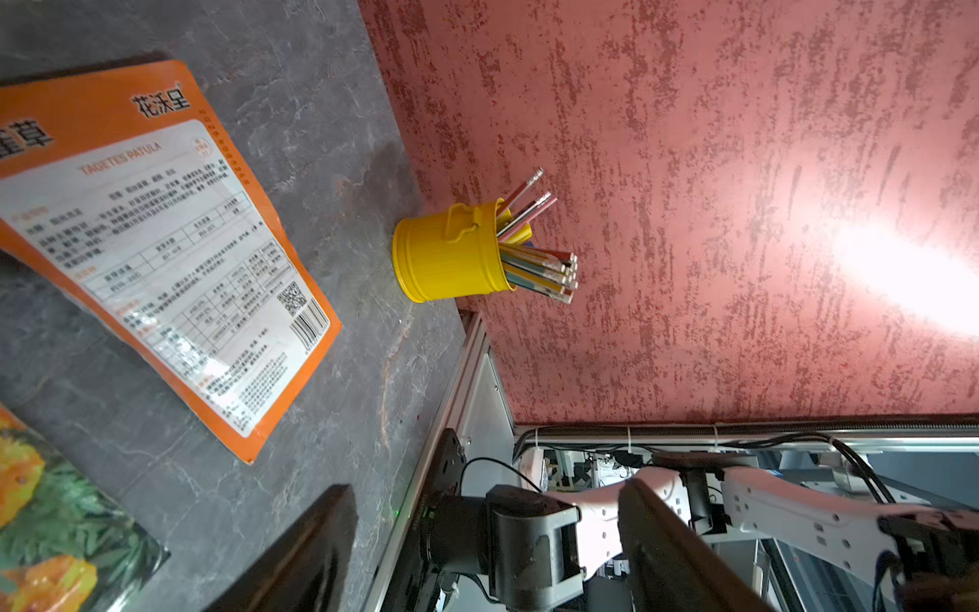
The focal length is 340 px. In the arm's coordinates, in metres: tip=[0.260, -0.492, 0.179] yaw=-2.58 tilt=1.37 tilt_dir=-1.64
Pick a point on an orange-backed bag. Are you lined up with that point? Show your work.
Orange-backed bag: at (159, 254)
Where the gripper would land if lowered vertically: (116, 492)
Gap right in the image ≈ -0.022 m (measured in the arm's xy plane; from this camera angle, the point appears right of the landing spot)
Gap up in the image ≈ 0.095 m
Image right, in the arm's axes = (cos(yaw), sin(yaw)) = (cos(-2.58), sin(-2.58)) = (-0.846, -0.533)
Image up, in the arm's axes = (-sin(yaw), cos(yaw)) = (0.533, -0.846)
Move = gap right × image right + gap up × image up = -0.022 × (-0.846, -0.533) + 0.095 × (0.533, -0.846) = (0.069, -0.069) m
New position = tip + move = (0.260, -0.492) + (0.069, -0.069) = (0.329, -0.561) m
Length of the move = √(0.069² + (-0.069)²) = 0.098 m
Lined up (within 0.02 m)? 0.098 ≥ 0.02, so no
